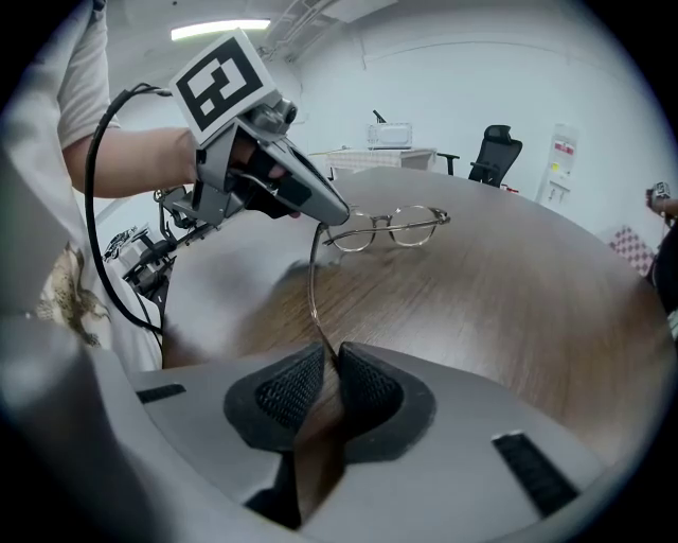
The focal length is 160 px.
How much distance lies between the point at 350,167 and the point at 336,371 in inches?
76.38

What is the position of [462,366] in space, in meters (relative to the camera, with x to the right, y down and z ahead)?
(0.095, 0.076, 0.089)

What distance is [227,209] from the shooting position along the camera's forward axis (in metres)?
0.139

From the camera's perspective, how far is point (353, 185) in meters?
0.441

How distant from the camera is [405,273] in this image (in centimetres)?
16.7

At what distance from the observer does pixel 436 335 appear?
11.2 cm

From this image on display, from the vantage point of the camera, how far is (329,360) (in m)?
0.112

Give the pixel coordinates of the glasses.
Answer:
[313, 283]

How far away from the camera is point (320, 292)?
165mm

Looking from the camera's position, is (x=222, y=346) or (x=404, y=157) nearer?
(x=222, y=346)

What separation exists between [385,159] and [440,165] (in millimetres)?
1032

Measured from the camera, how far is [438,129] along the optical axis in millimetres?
1422

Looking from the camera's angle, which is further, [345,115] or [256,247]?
[345,115]

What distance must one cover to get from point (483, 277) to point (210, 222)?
303mm

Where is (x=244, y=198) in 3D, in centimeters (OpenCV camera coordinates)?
(-9.2, -6.6, 14.3)

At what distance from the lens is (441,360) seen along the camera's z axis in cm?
9.7

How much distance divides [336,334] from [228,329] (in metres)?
0.113

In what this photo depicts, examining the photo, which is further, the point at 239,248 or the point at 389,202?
the point at 389,202
